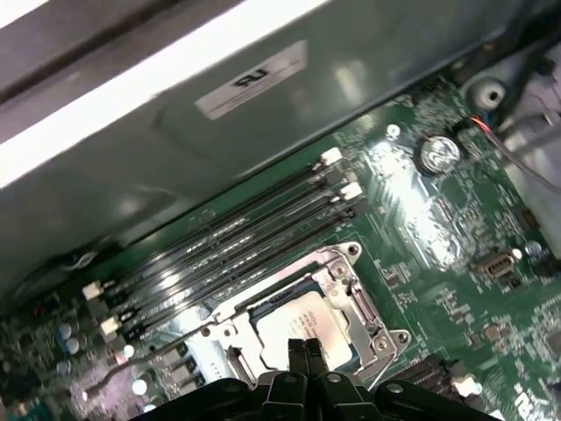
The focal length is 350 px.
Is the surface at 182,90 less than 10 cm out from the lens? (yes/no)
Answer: Yes.
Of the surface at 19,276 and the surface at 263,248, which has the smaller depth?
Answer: The surface at 19,276 is the nearer one.
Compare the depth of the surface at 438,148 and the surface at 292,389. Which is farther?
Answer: The surface at 438,148 lies farther out.
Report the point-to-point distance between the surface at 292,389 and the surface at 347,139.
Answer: My estimate is 13.7 cm.
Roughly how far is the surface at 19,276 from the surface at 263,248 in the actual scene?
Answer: The distance is about 11.3 cm.
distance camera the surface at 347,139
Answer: Around 19.5 cm.
